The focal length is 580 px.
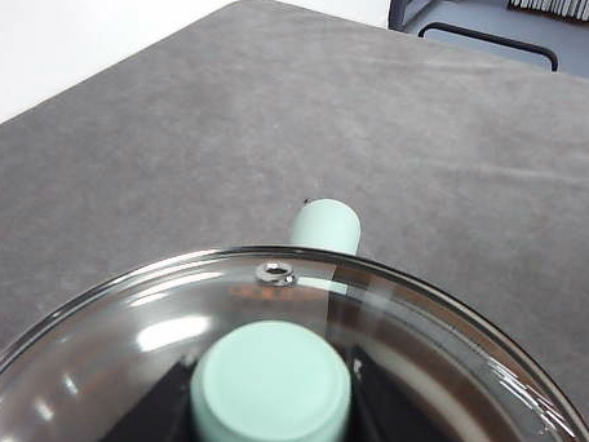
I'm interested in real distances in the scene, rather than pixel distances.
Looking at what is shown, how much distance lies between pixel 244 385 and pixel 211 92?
1.755ft

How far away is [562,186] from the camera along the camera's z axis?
0.513m

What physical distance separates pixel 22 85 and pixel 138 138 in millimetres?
125

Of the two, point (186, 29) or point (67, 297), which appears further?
point (186, 29)

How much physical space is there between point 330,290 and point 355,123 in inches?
16.41

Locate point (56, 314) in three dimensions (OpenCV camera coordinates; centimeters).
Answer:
(-6.9, 2.7, 16.7)

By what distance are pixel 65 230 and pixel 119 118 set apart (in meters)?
0.164

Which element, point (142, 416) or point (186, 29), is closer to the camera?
point (142, 416)

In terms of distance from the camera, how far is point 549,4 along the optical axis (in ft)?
9.842

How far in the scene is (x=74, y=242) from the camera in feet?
1.379

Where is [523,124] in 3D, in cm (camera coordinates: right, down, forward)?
(22.5, -9.5, 59.1)

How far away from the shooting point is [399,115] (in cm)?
59.1

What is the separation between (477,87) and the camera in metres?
0.649

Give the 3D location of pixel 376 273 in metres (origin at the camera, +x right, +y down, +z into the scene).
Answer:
(0.025, 0.016, 0.178)

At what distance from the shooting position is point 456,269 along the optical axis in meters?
0.426

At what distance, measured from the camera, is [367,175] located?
1.673 ft

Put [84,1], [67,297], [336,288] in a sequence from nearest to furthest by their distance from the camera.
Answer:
[336,288] → [67,297] → [84,1]

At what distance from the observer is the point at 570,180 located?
52.1cm

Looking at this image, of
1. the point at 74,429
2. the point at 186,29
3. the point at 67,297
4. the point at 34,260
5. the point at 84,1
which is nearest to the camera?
the point at 74,429

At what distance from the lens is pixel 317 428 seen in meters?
0.097

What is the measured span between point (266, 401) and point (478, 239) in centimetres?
38.1

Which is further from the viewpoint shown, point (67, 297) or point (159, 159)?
point (159, 159)

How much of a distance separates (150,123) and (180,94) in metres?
0.062
